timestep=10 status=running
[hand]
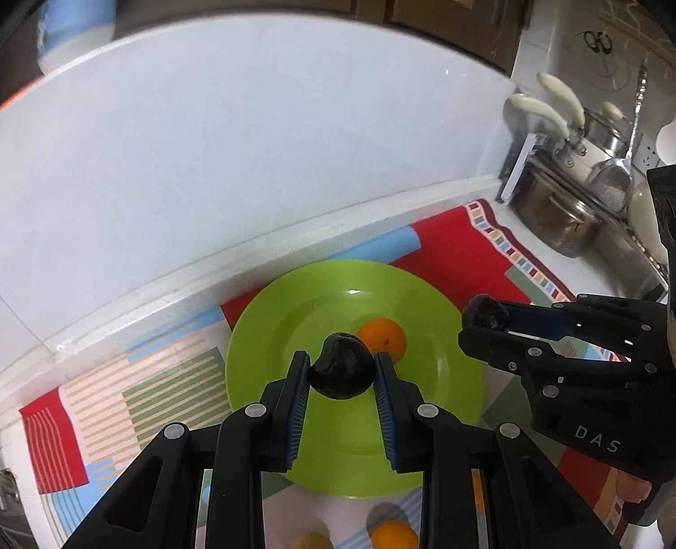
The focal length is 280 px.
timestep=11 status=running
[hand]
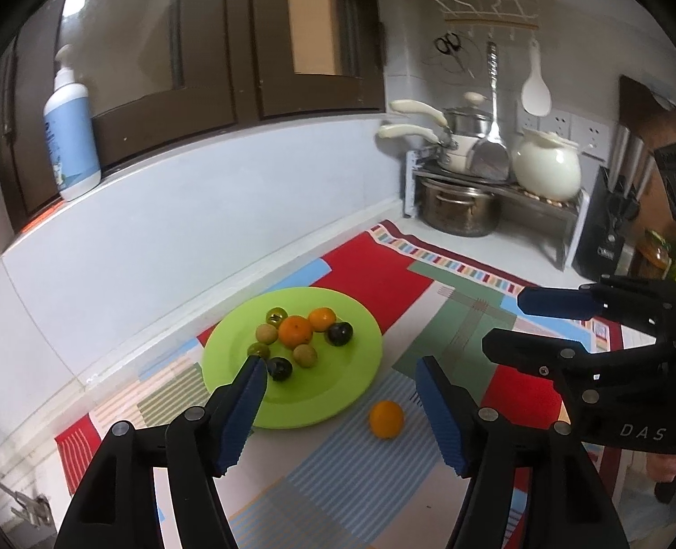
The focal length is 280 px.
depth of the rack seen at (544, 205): 40 centimeters.
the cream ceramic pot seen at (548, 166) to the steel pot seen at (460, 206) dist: 21 centimeters.
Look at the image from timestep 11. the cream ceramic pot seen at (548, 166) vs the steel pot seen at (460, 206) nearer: The cream ceramic pot.
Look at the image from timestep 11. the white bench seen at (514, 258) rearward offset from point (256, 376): 37 centimeters.
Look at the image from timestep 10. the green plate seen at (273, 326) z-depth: 23 centimeters.
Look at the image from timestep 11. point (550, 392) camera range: 23 centimeters.
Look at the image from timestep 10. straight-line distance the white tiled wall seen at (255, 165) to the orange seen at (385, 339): 17 centimeters.
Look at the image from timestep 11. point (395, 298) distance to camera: 40 centimeters.
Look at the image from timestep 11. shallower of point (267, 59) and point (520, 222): Point (267, 59).
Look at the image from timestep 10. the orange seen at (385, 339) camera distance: 20 centimeters.
